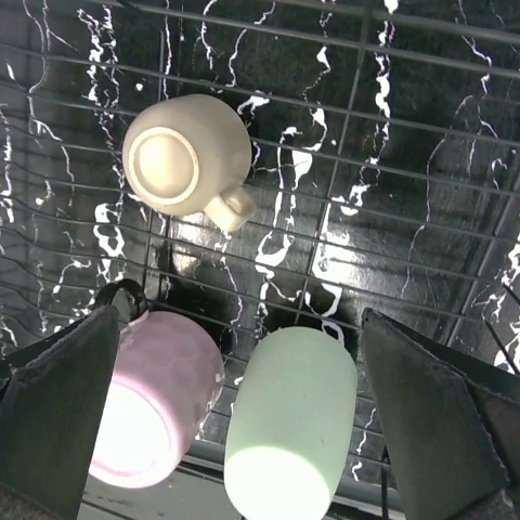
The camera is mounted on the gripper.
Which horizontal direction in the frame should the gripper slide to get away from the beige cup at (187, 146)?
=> right
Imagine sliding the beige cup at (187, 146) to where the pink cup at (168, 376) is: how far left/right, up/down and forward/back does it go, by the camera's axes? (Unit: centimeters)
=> left: 1.6, down: 12.4, forward: 3.8
